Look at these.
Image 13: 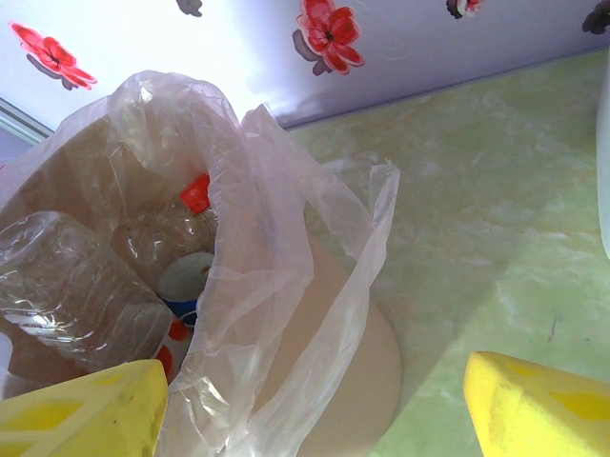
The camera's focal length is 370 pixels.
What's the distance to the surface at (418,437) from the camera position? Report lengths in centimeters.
approximately 32.4 cm
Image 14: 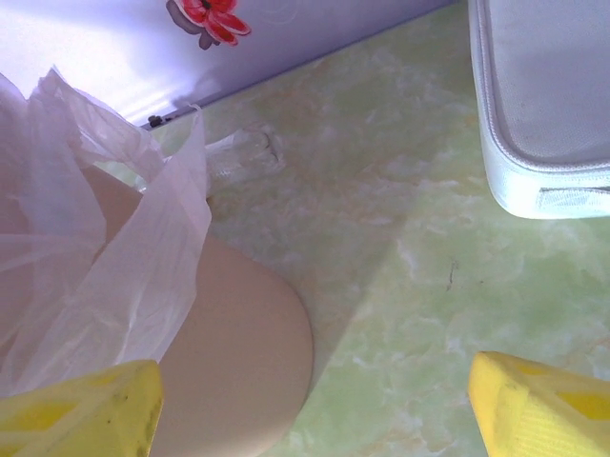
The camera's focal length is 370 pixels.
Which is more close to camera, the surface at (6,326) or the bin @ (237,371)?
the surface at (6,326)
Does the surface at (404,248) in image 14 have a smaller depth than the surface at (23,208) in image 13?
no
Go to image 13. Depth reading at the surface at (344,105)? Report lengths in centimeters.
approximately 55.9 cm
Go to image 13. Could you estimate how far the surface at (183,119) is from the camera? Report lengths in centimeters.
approximately 18.3 cm
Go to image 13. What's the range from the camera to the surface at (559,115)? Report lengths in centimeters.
approximately 39.0 cm
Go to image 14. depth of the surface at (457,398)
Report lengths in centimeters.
approximately 27.8 cm
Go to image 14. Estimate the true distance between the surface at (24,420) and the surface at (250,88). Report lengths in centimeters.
approximately 50.2 cm
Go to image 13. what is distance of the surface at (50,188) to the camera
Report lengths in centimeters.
approximately 25.2 cm
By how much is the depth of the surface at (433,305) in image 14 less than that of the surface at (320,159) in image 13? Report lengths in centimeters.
22.1 cm
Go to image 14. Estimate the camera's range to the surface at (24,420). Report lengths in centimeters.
approximately 6.9 cm
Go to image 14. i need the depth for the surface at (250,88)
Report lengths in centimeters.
approximately 51.3 cm
